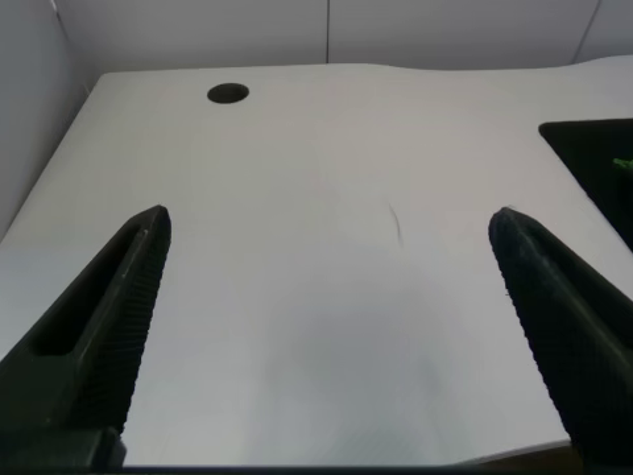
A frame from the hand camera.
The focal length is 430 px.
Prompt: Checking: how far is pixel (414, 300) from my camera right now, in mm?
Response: 359 mm

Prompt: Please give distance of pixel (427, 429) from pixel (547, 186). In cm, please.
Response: 30.9 cm

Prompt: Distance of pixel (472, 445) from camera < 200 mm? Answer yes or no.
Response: no

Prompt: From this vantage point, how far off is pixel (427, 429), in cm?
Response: 28.7 cm

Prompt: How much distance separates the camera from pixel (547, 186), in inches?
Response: 18.4 in

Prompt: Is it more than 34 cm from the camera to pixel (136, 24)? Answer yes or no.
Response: yes

